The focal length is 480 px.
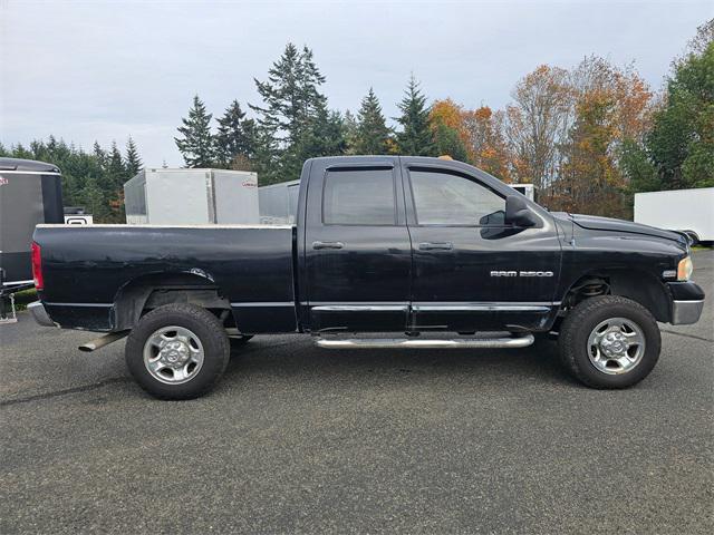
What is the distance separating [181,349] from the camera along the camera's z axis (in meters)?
3.99

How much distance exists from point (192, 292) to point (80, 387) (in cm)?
133

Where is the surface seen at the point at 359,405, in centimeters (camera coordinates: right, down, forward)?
(2, 110, 385)

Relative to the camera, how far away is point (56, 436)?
3.39 meters

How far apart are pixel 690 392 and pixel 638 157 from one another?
30782mm

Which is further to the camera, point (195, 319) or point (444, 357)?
point (444, 357)

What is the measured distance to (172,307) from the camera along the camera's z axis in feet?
13.4

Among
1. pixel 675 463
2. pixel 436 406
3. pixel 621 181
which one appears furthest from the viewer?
pixel 621 181

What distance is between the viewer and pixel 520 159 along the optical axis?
1481 inches

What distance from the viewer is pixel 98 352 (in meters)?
5.55

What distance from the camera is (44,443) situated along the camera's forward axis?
3297mm

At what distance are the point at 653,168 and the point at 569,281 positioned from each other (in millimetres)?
31088

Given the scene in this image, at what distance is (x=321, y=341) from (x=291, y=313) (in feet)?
1.14

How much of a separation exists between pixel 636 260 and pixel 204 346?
368 cm

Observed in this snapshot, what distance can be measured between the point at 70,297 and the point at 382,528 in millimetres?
3178

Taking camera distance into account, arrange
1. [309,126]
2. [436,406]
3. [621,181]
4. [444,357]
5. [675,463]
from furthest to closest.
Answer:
1. [309,126]
2. [621,181]
3. [444,357]
4. [436,406]
5. [675,463]

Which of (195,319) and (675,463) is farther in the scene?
(195,319)

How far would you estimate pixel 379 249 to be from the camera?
4.01 meters

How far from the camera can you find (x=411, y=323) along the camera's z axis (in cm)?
414

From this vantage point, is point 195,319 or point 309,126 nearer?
point 195,319

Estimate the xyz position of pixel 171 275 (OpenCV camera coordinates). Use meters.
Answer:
(-1.59, 0.07, 4.13)

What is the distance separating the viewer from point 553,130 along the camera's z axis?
3656 cm

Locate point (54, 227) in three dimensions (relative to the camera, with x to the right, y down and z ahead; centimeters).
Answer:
(-249, -33, 397)
